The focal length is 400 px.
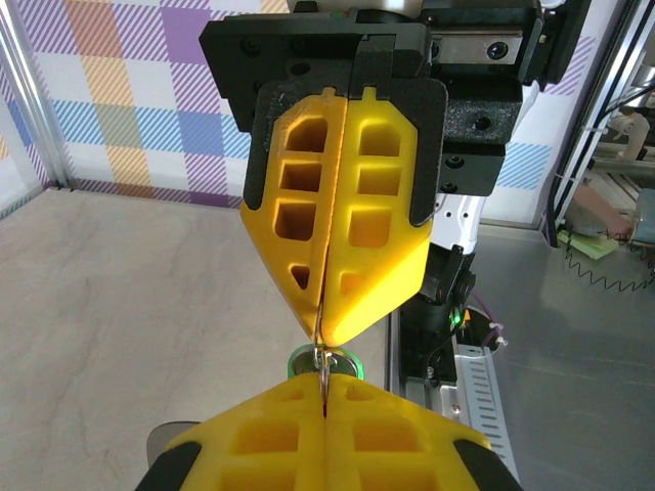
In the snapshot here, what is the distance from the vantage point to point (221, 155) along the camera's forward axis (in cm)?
82.5

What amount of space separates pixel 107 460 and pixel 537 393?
490mm

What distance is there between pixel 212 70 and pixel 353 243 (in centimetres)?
7.8

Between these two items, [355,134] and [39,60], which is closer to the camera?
[355,134]

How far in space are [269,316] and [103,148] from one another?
0.572 meters

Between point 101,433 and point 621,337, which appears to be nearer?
point 101,433

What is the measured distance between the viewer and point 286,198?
10.4cm

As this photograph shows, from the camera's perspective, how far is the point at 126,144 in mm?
841

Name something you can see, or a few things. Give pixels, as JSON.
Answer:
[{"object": "thin wire keyring", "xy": [323, 353]}]

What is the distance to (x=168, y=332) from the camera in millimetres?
540

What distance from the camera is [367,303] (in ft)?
0.328

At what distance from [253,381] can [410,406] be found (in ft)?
1.455

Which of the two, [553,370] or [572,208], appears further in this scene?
[572,208]

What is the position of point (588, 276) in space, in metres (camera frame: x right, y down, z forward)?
(0.451, 0.050, 0.672)

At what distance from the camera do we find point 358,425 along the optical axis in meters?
0.070

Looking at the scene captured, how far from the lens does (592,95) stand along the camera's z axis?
63.7 cm

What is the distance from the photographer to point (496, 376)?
0.506m

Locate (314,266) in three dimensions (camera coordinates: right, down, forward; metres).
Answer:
(-0.002, 0.005, 0.099)
